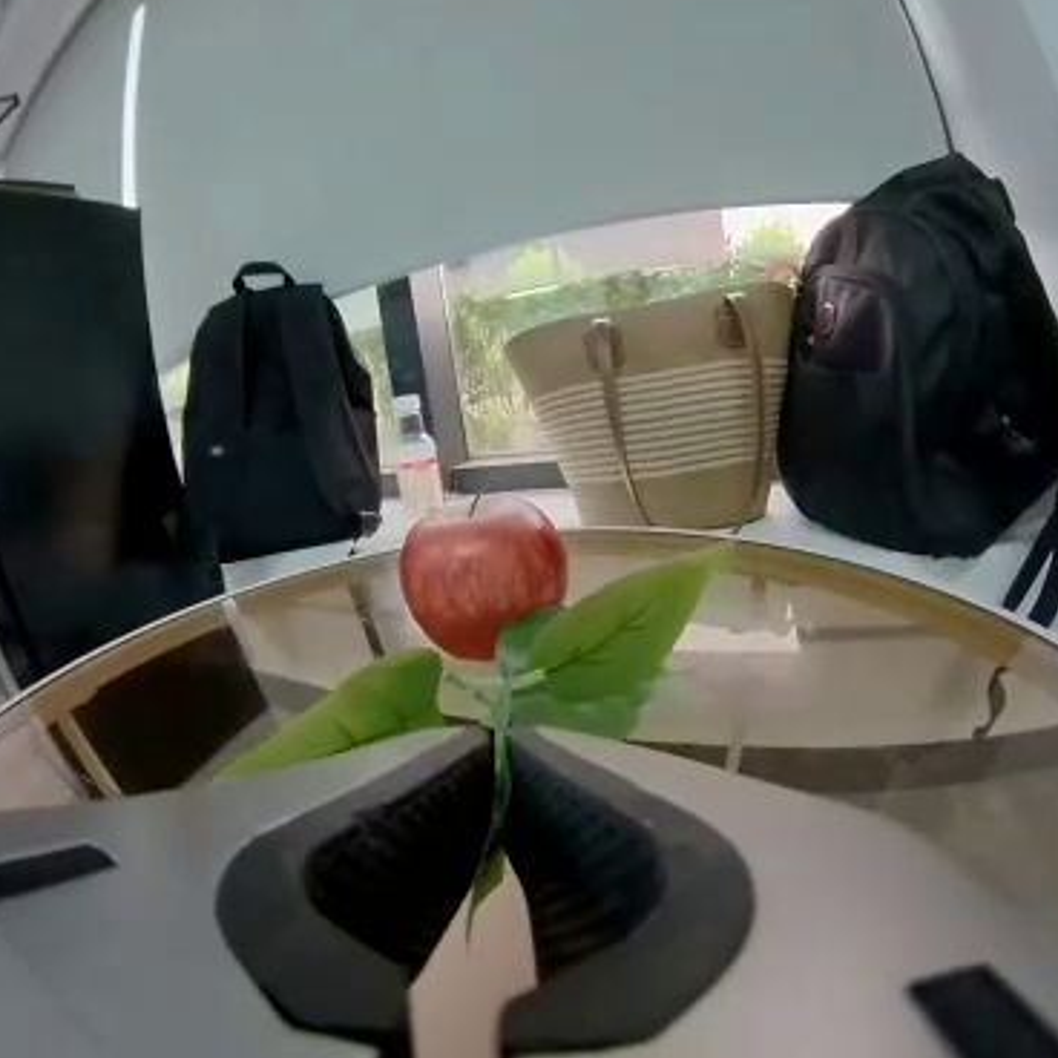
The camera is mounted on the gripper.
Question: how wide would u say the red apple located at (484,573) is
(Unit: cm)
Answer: 7.7 centimetres or so.

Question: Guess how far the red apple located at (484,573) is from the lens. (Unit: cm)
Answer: 18.6 centimetres.

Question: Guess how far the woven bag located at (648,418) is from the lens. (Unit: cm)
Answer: It's about 47.4 centimetres away.

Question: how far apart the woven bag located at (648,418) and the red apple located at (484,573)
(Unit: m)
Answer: 0.361 metres or so.

